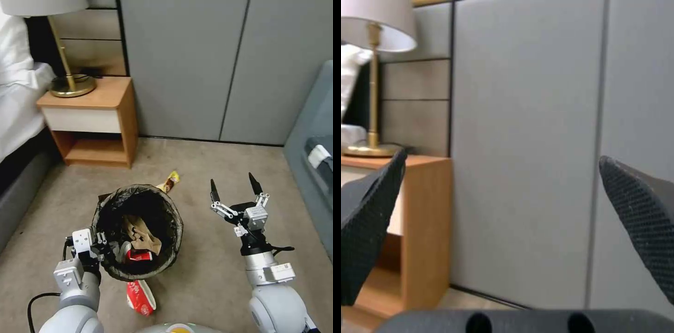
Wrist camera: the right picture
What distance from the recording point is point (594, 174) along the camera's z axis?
801mm

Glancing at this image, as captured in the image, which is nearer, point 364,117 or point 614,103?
point 614,103

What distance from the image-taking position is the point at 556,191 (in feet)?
2.726

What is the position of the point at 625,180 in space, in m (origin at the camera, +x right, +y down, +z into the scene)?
(0.052, 0.005, 0.105)

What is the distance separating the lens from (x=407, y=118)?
3.147 feet

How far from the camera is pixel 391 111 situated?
38.42 inches

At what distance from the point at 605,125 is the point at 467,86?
1.677ft

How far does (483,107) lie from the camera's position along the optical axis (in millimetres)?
876

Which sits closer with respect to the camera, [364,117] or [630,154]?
[630,154]

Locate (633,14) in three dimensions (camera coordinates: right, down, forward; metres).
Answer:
(0.393, -0.356, 0.740)

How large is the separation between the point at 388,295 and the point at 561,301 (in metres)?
0.607

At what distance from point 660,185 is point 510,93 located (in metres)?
0.782

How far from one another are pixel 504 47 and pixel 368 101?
639 millimetres

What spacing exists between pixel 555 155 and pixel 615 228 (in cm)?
26.7

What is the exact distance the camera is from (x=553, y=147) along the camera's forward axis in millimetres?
824

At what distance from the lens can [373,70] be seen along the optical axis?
80.4cm

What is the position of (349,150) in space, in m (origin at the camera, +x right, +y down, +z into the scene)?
(-0.541, -0.042, 0.724)

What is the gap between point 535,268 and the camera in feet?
2.841

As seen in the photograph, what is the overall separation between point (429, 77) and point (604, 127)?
689 mm

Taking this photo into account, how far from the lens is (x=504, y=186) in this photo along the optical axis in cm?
87.6
